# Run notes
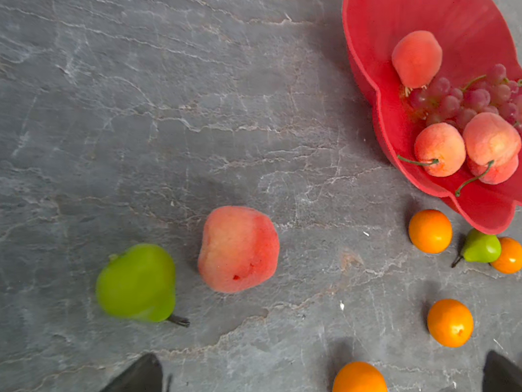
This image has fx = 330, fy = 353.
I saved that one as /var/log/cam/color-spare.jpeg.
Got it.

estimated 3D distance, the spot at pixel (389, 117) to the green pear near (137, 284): 224 millimeters
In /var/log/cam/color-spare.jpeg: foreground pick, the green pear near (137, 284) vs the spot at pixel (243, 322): The green pear near (137, 284)
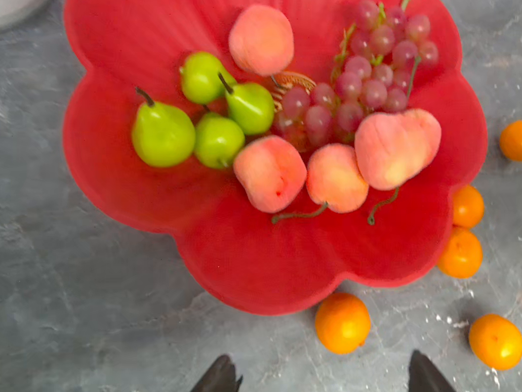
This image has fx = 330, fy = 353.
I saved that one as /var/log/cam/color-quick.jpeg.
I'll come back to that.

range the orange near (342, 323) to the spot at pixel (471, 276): 101 millimeters
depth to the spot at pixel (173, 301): 207 millimeters
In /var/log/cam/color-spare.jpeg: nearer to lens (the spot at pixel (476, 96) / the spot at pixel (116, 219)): The spot at pixel (116, 219)
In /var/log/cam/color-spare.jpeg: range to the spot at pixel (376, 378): 189 millimeters
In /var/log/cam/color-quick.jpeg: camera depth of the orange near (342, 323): 186 millimeters
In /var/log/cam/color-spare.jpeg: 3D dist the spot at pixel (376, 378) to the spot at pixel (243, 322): 84 millimeters
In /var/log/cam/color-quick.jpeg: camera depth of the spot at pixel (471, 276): 208 millimeters
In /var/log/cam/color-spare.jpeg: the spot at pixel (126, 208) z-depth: 185 millimeters
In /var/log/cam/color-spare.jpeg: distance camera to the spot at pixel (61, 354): 165 millimeters
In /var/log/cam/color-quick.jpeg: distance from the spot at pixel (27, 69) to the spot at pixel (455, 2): 356 millimeters
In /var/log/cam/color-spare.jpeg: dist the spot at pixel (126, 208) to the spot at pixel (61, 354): 63 millimeters
